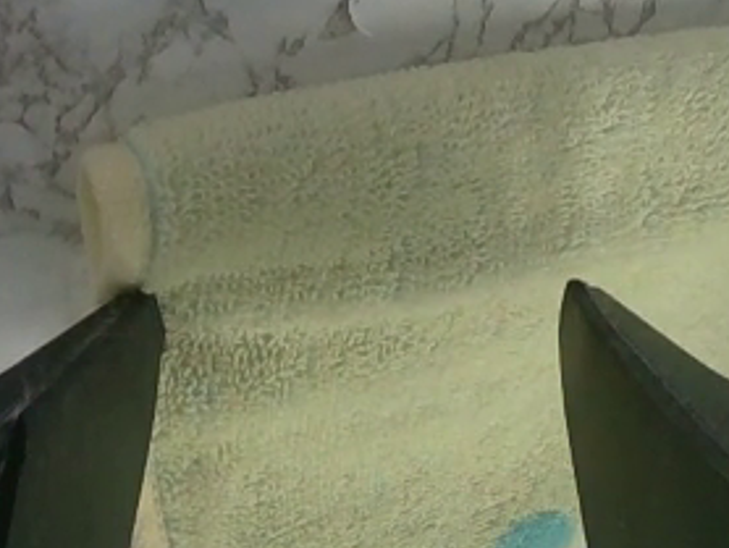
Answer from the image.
Let me know the depth of the spot at pixel <43, 213>. Answer in meters.

Around 0.142 meters.

Are the camera and the spot at pixel <580, 326> separated by more than 0.2 meters?

no

what depth is the spot at pixel <226, 386> at
Answer in meters.

It's roughly 0.162 meters from the lens.

Need the farther of the spot at pixel <98, 137> and the spot at pixel <179, 418> from the camera.

The spot at pixel <179, 418> is the more distant one.

For the spot at pixel <281, 106> and the spot at pixel <714, 297>, which is farther from the camera?

The spot at pixel <714, 297> is more distant.

